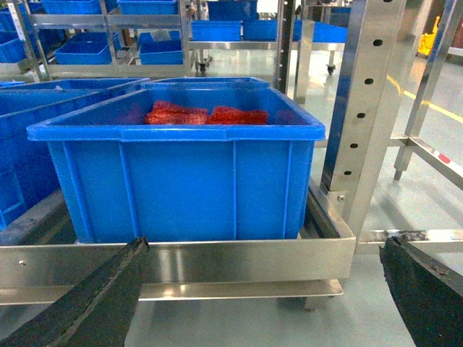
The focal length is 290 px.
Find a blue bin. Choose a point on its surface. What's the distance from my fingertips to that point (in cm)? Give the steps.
Where the fingertips would meet: pixel (262, 245), depth: about 10.1 cm
Blue bin: pixel (158, 182), depth: about 36.4 cm
Forward = object depth - fingertip depth = 36.4 - 10.1 = 26.3 cm
Right of the fingertips: about -10.7 cm
Down from the fingertips: about -1.9 cm
Straight-line distance = sqrt(forward^2 + right^2 + down^2) = sqrt(26.3^2 + (-10.7)^2 + (-1.9)^2) = 28.5 cm
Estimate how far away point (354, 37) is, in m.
0.39
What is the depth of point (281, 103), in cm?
55.4
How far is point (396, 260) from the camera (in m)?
0.09
